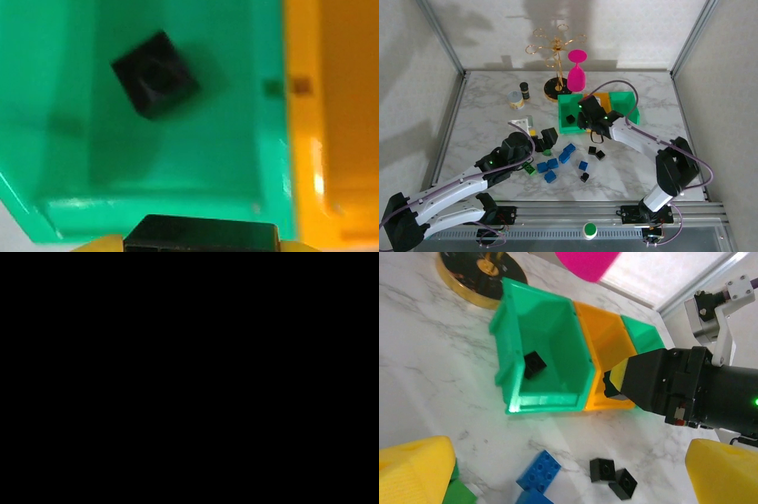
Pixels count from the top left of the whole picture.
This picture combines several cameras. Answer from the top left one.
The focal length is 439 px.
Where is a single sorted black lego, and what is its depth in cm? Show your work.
Position in the image: (157, 73)
Edge pixels: (135, 49), (174, 107)
Apparent span = √((174 − 135)² + (107 − 49)²) = 70 px
Physical span ≈ 3.4 cm
Depth = focal length × physical span / apparent span = 439 × 3.4 / 70 = 21.3 cm
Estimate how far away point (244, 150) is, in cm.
21.6
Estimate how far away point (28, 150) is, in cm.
18.7
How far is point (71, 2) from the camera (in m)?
0.227
